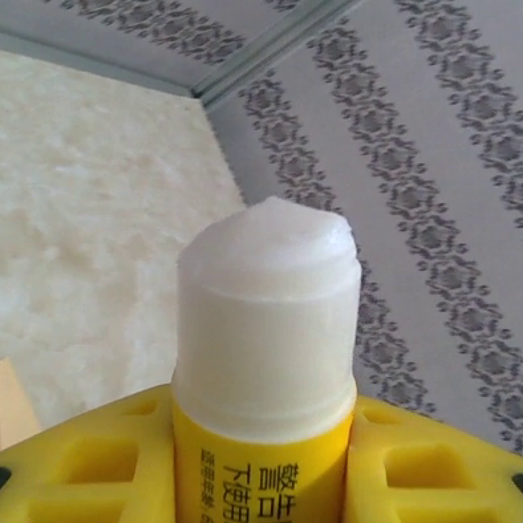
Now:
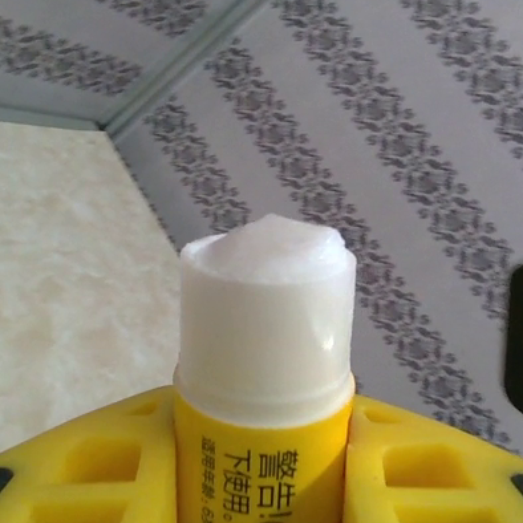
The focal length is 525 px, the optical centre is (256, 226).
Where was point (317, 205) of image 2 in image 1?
[407, 199]
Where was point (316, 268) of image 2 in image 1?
moved
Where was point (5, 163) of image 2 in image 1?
[108, 119]
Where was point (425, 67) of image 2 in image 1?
out of view
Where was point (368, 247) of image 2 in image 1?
[455, 250]
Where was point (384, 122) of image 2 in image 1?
[491, 122]
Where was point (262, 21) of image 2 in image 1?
[374, 3]
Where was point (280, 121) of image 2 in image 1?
[379, 109]
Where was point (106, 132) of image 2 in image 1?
[201, 100]
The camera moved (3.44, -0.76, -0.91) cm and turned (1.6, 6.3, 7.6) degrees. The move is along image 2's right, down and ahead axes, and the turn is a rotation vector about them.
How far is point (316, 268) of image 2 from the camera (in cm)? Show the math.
In image 1: it moved, so can't triangulate
Estimated depth ≈ 6.2 cm
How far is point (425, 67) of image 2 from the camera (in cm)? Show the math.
In image 1: out of view, so can't triangulate
Estimated depth ≈ 67.0 cm
